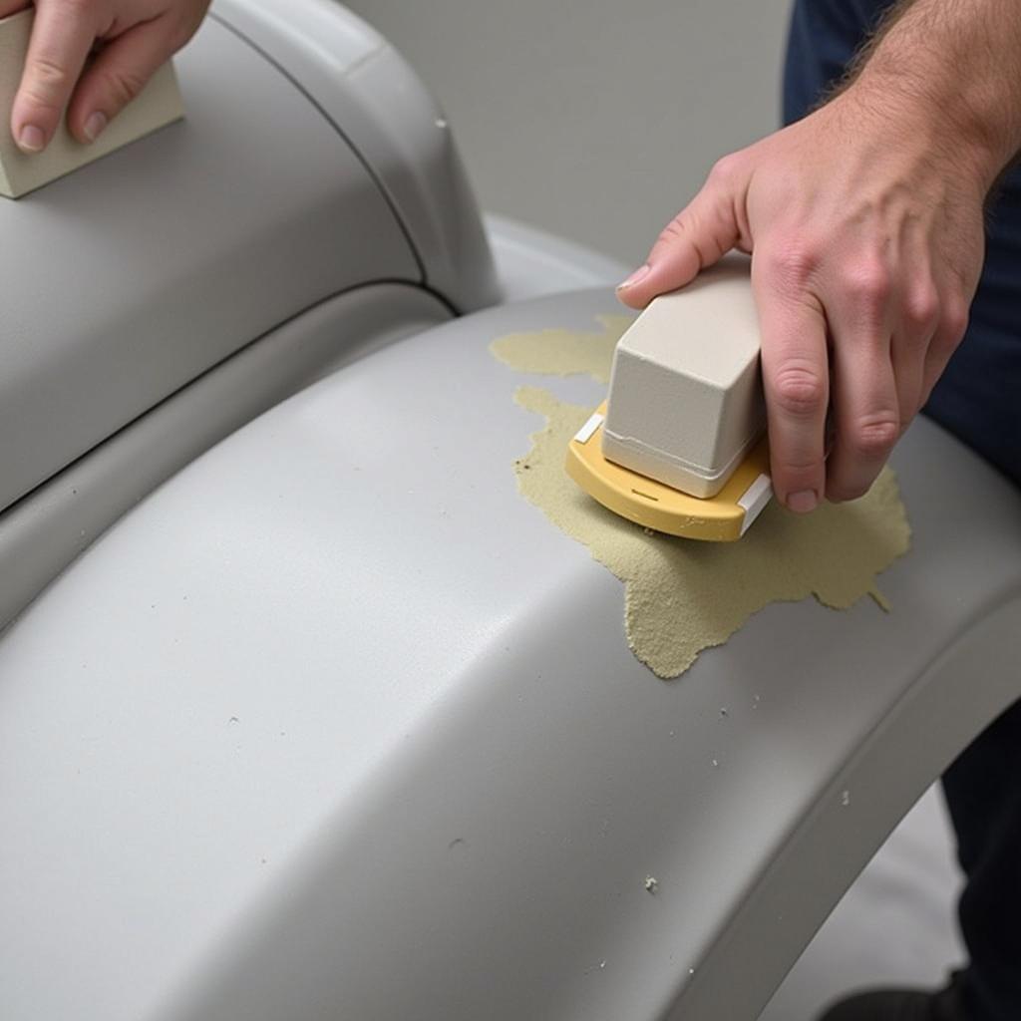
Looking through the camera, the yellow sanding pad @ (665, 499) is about 30 in away.
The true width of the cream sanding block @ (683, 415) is 2 in.
